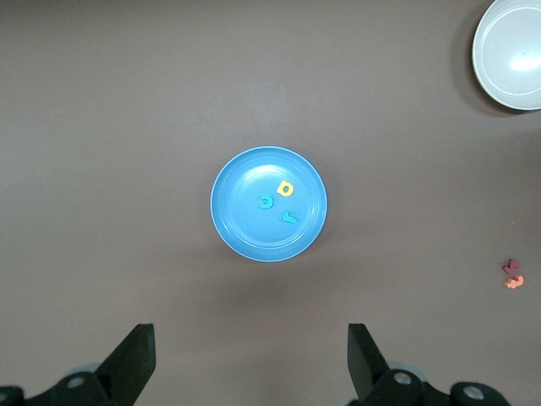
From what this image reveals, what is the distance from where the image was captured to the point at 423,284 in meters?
0.603

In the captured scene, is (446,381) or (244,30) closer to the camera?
(244,30)

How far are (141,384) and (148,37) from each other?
22.02 inches

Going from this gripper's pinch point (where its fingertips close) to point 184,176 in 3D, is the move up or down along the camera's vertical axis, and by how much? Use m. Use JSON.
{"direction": "up", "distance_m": 0.115}

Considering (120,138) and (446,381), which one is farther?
(446,381)

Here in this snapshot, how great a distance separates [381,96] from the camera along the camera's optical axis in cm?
55.7

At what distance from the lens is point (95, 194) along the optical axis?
0.573 meters

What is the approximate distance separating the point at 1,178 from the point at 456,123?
79.9cm

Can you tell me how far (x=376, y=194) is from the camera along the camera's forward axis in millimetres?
580

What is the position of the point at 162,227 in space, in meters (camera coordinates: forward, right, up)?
(0.583, -0.197, -0.038)

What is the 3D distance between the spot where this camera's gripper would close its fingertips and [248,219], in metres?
0.414

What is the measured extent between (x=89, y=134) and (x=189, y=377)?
480 millimetres

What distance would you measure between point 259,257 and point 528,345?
1.785ft

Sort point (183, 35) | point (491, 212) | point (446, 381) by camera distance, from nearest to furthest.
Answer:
point (183, 35) < point (491, 212) < point (446, 381)

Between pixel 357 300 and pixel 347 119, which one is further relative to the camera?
pixel 357 300

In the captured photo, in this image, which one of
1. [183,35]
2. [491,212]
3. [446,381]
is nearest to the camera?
[183,35]

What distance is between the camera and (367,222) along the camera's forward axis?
586mm

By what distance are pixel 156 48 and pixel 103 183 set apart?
0.809 feet

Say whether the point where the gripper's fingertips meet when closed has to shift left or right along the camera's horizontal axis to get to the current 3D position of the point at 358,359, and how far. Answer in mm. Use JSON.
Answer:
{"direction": "right", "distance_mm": 44}

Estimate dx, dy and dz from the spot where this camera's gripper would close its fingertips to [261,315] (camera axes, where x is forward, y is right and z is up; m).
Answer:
(0.442, -0.011, -0.138)

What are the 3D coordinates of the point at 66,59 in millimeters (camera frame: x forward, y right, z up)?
(543, -346, 246)

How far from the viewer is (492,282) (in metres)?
0.605

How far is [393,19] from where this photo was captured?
541 millimetres

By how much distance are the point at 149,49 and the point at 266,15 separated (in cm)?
20.3

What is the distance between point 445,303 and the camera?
609mm

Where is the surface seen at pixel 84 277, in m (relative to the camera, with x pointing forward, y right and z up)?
(0.592, -0.343, -0.128)

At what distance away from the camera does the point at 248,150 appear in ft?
1.777
